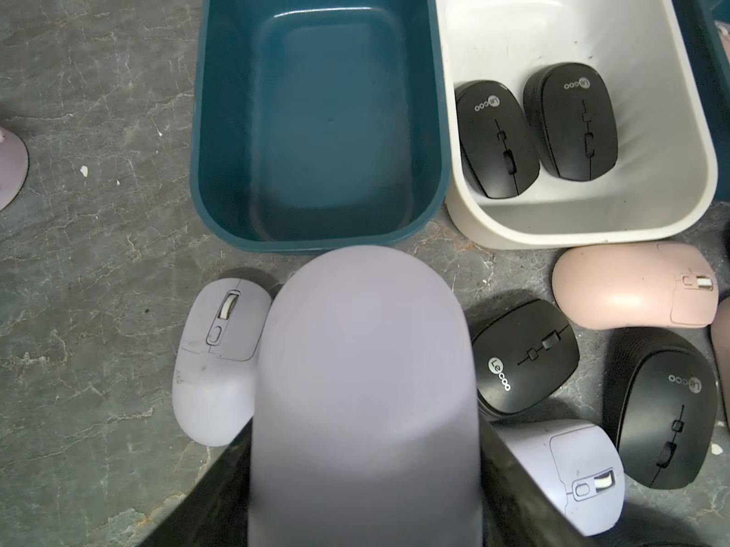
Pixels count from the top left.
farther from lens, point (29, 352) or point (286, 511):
point (29, 352)
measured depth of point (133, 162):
26.8 cm
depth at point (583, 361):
23.1 cm
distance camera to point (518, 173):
23.4 cm
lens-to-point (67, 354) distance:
24.3 cm
